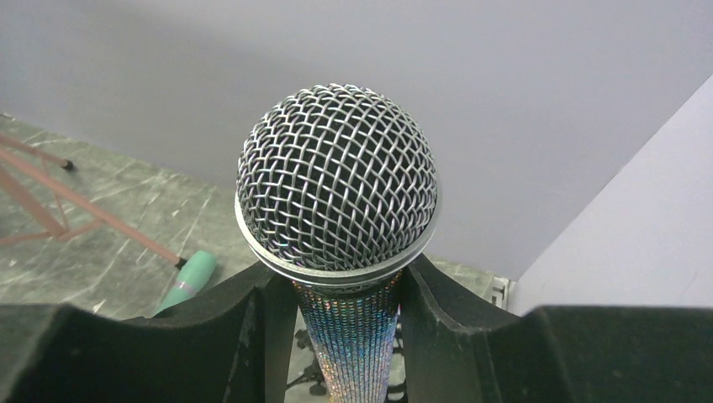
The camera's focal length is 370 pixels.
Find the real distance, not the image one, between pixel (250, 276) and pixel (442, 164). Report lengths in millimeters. Roughly 457 millimeters.
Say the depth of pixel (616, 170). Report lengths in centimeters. It's 44.2 centimeters away.
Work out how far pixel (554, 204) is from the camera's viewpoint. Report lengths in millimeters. Depth: 513 millimeters.
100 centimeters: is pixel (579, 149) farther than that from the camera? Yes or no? no
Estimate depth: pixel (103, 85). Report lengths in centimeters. 64.1 centimeters from the camera.
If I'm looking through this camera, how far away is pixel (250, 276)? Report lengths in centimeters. I'd estimate 9.9 centimeters.
